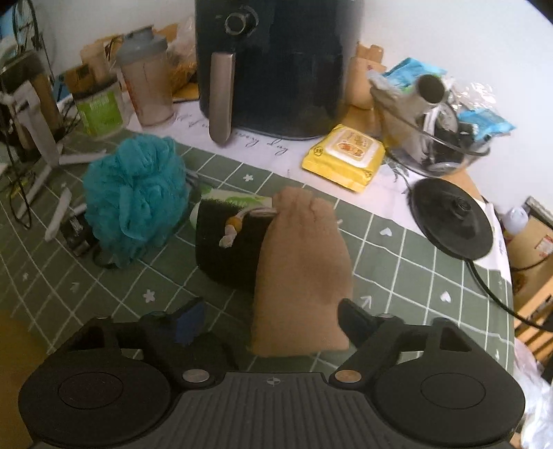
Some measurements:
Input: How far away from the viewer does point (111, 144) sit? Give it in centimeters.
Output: The depth is 39.5cm.
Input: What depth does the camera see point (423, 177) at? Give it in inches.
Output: About 14.1in from the camera.
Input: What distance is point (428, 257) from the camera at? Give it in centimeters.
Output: It's 27.6cm away.
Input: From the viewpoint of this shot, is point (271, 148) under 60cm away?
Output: Yes.
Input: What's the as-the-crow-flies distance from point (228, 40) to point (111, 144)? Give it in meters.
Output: That's roughly 0.287m.
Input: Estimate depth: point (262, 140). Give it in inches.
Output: Its depth is about 15.4in.
